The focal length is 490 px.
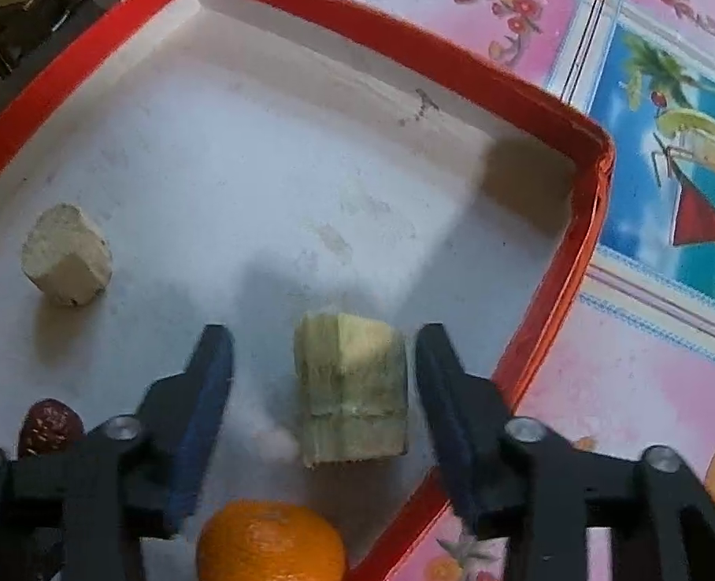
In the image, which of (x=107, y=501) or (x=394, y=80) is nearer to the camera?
(x=107, y=501)

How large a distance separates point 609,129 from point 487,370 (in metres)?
0.10

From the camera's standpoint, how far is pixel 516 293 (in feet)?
0.44

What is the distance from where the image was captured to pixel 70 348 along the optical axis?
13.4 cm

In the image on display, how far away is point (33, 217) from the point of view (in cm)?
15.3

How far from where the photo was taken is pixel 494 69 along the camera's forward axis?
0.431 feet

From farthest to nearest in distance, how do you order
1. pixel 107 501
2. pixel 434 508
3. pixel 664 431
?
pixel 664 431
pixel 434 508
pixel 107 501

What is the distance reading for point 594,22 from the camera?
171mm

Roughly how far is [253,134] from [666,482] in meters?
0.16

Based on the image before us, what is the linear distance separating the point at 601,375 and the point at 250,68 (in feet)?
0.53

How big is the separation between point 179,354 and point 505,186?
0.11 metres

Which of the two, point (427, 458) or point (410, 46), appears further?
point (410, 46)

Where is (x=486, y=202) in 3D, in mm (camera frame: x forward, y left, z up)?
(145, -40, 26)

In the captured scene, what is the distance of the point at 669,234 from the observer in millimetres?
139

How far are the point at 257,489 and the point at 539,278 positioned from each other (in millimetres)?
98

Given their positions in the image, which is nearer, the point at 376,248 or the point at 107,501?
the point at 107,501

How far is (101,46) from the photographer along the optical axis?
0.16 m

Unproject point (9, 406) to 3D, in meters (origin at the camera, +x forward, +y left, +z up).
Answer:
(0.127, 0.112, -0.043)

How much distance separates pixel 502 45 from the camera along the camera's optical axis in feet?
0.56

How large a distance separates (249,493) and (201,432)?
43 millimetres

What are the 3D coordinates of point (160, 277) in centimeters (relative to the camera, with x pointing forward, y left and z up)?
(14.2, 6.1, 0.3)

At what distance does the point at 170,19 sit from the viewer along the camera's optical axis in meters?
0.18

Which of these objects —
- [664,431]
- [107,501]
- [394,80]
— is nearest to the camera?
[107,501]
